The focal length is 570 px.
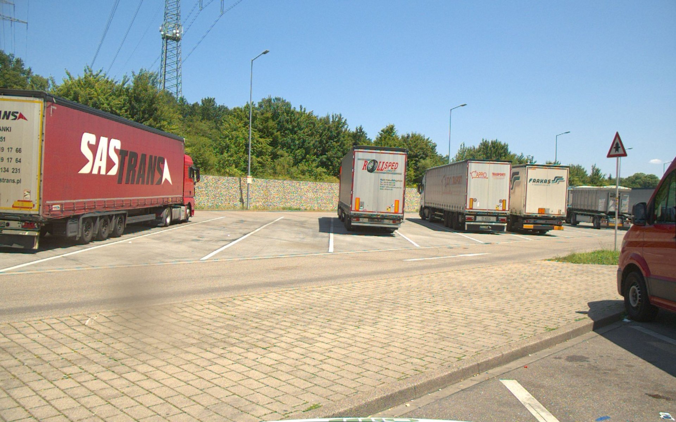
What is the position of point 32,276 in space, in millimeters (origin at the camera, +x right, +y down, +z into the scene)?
(-6254, 1332, 11450)

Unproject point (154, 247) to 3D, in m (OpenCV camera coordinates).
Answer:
(-5.90, 1.19, 17.75)

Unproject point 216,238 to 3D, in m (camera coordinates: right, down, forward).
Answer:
(-4.76, 1.13, 21.35)

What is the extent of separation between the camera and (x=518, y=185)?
34381 mm

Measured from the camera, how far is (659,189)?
7759 millimetres

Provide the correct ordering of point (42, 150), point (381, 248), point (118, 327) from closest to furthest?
point (118, 327) → point (42, 150) → point (381, 248)

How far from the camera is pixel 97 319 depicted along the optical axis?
649 centimetres

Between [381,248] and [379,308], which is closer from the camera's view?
[379,308]

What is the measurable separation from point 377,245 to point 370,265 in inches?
292

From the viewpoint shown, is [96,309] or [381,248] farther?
[381,248]

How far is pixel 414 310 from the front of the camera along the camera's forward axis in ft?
25.6

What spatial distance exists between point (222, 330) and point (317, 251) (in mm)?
12494

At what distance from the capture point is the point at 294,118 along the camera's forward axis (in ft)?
190

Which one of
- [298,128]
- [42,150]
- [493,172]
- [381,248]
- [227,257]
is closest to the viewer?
[42,150]

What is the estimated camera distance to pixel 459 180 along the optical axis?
110 feet

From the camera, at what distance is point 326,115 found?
210 feet

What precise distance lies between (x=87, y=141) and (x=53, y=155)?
2191 millimetres

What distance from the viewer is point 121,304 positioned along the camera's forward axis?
8.27 meters

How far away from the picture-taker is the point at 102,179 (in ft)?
60.4

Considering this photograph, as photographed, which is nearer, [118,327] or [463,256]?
[118,327]

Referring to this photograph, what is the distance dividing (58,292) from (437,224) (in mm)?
32030

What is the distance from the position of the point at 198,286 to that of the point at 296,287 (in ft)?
5.87

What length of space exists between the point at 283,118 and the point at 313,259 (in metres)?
42.1
